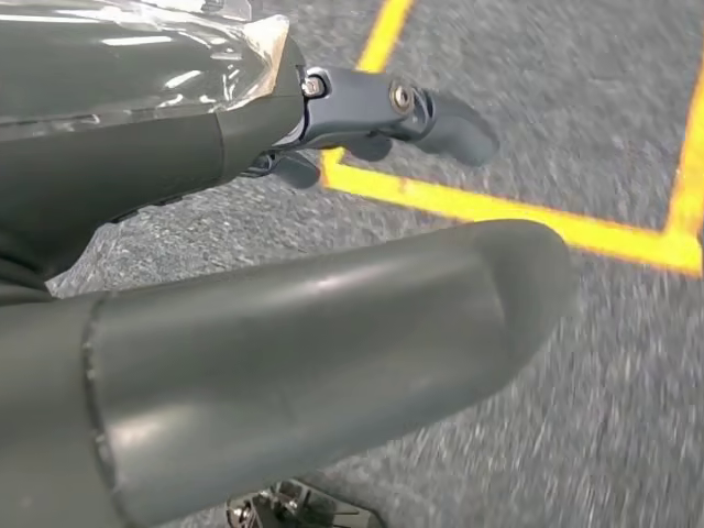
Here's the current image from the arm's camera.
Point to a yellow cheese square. I can't tell, because I don't see any yellow cheese square.
I'd like to know the distance between the point at (561, 111) and the point at (629, 101). [centimetres] Tell me briefly. ~5.6cm
Distance from camera to the point at (510, 428): does it exceed 20cm? yes
How far away does the yellow tape square at (615, 230) sit from the point where this was shot? [centimetres] Tell me briefly. Depth: 36.9cm.
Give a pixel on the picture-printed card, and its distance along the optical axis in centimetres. No picture-printed card in view, so I can't say.
